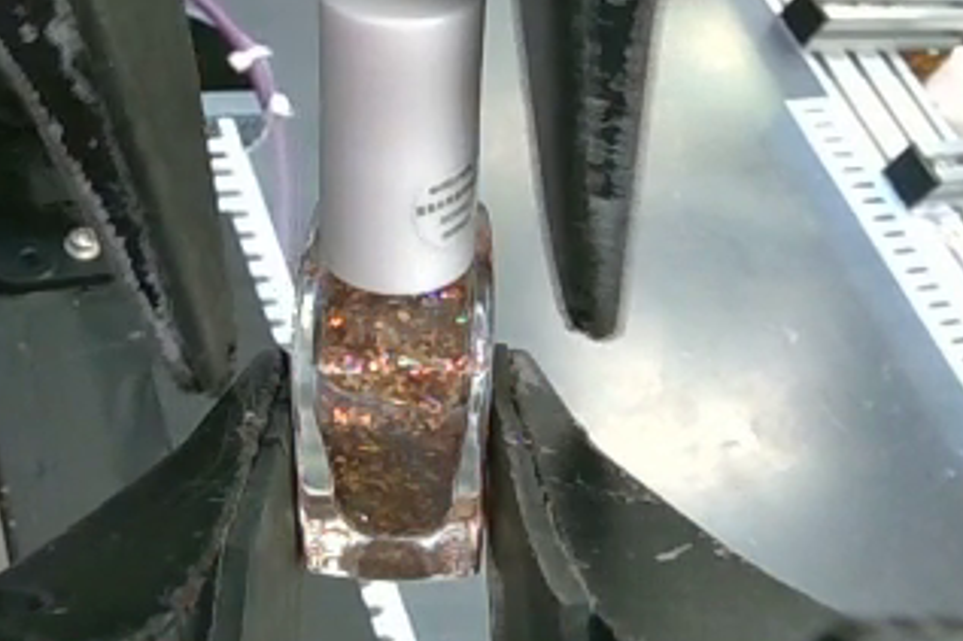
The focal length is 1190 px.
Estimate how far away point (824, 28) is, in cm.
72.2
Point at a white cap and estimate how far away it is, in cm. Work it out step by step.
Location: (402, 19)
Edges: (321, 123), (479, 125)
Size in the image = sqrt((479 - 321)^2 + (125 - 123)^2) = 158 px
Real size ≈ 1.4 cm
Depth = focal length * real size / size in the image = 1190 * 1.4 / 158 = 10.5 cm
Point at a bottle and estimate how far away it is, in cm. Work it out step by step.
Location: (393, 287)
Edges: (302, 267), (487, 267)
Size in the image = 487 - 302 = 185 px
Real size ≈ 1.9 cm
Depth = focal length * real size / size in the image = 1190 * 1.9 / 185 = 12.2 cm
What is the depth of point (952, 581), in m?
0.522
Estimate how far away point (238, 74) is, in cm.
55.0
